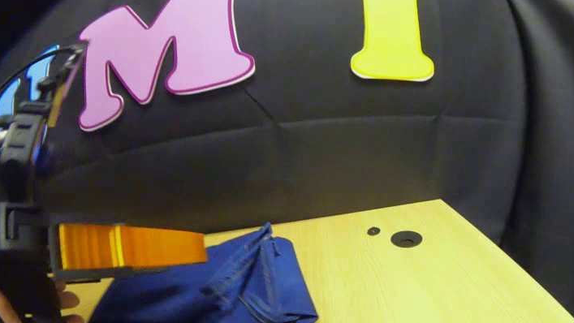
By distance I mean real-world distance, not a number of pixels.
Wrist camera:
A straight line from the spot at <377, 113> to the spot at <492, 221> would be 0.449 m long.
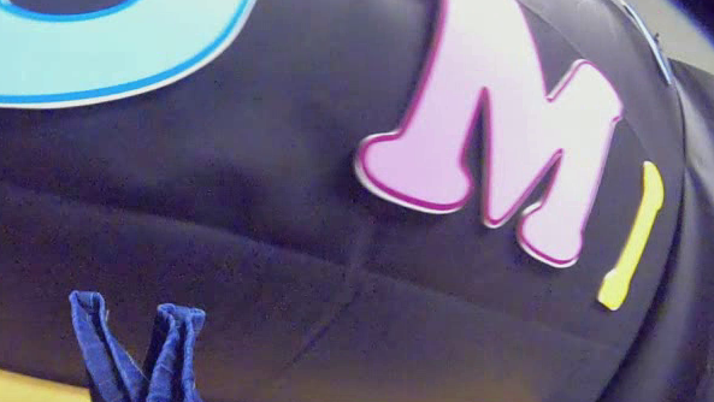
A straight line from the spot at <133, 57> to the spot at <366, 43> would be 0.165 m long.
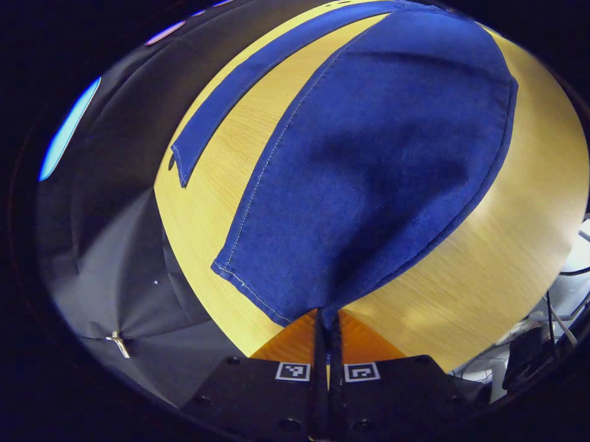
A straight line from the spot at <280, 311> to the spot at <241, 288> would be 0.060 m long.
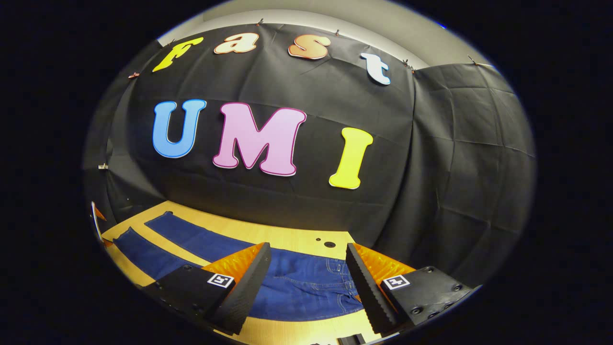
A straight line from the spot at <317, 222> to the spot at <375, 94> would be 0.777 m long.
